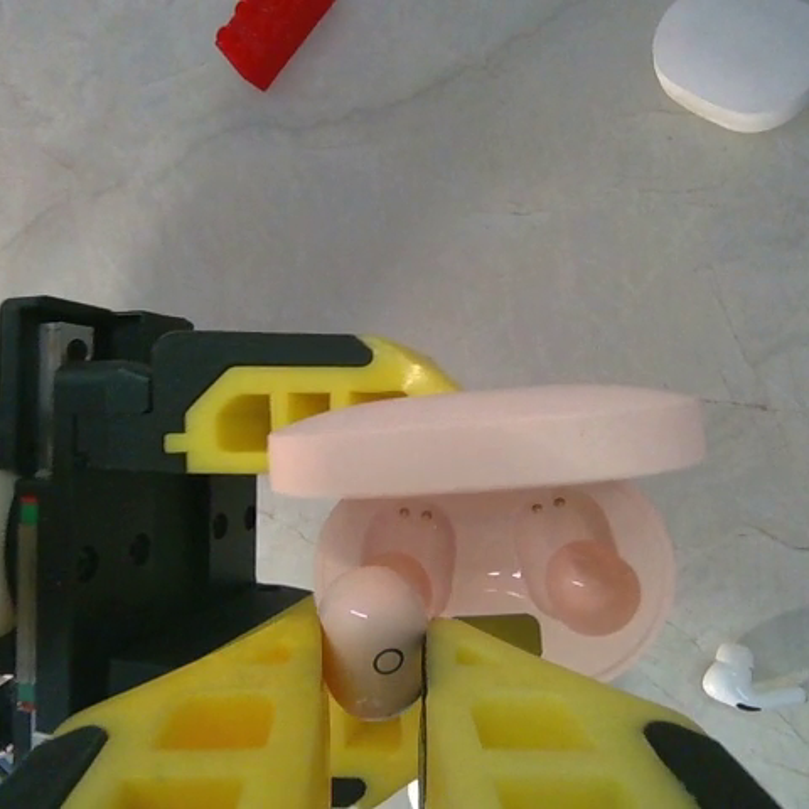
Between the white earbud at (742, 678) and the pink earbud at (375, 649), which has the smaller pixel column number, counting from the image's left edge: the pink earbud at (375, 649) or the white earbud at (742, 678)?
the pink earbud
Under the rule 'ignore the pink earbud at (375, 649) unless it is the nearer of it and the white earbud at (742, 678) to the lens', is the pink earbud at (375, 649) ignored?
no
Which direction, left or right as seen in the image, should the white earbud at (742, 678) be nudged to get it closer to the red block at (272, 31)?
left
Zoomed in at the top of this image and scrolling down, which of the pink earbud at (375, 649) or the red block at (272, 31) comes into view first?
the red block
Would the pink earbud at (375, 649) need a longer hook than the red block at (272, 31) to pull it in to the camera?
no
